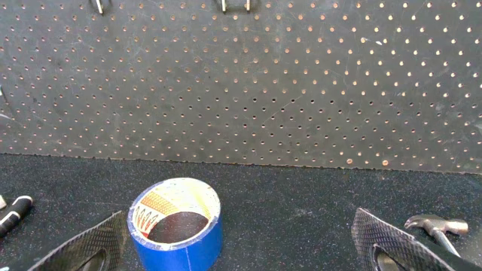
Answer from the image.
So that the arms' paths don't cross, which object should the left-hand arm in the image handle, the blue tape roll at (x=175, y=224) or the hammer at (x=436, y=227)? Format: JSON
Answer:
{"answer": "the blue tape roll"}
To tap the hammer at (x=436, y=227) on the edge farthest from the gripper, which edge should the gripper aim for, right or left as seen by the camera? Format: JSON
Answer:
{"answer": "right"}
